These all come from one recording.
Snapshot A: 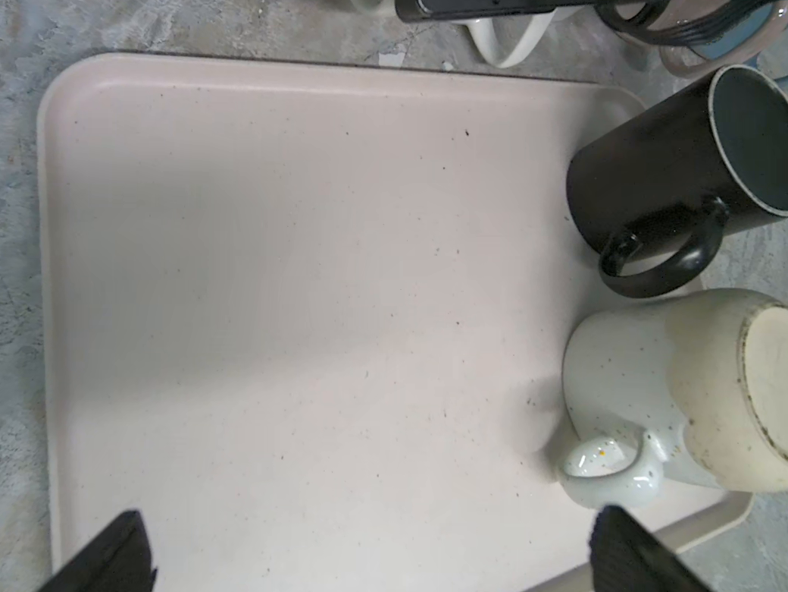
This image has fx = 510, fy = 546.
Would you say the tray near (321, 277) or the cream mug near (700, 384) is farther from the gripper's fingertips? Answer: cream mug
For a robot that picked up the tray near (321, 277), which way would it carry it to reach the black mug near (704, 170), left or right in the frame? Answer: right
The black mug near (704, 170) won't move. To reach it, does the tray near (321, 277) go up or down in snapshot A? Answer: up
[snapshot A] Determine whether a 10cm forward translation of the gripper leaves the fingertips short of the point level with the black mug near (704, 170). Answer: Yes.
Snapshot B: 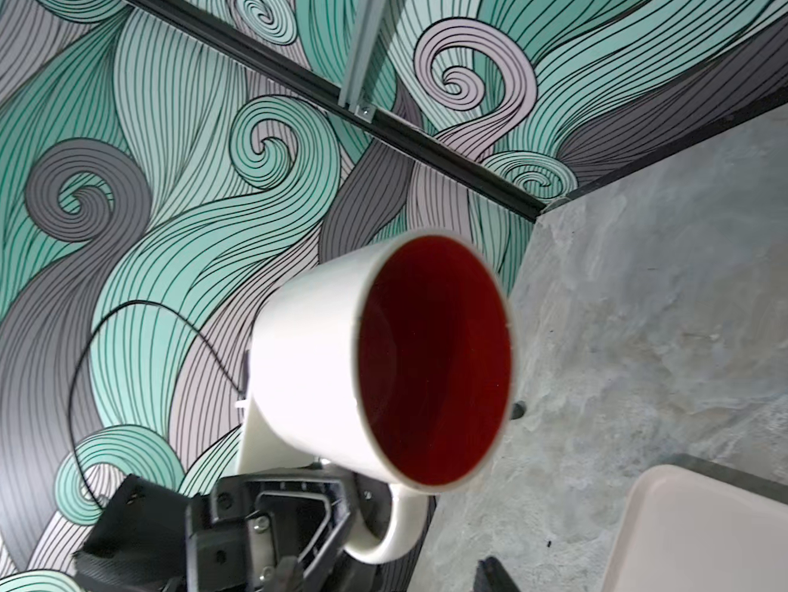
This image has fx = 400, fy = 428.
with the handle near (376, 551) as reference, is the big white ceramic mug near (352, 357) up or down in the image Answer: up
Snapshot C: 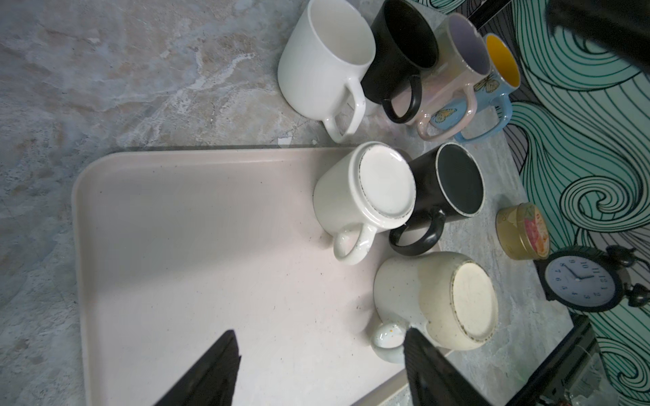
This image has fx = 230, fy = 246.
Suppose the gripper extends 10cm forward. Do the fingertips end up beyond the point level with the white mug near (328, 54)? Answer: No.
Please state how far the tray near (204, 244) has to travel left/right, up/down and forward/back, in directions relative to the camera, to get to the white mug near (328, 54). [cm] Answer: right by 11.3, up by 16.7, forward by 0.7
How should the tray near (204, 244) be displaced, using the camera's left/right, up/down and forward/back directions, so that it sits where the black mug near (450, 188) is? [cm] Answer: right by 23.7, up by 5.0, forward by 2.4
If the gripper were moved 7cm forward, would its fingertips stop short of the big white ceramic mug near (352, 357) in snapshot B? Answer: No.
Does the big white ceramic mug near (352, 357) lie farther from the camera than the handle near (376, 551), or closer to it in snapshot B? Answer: closer
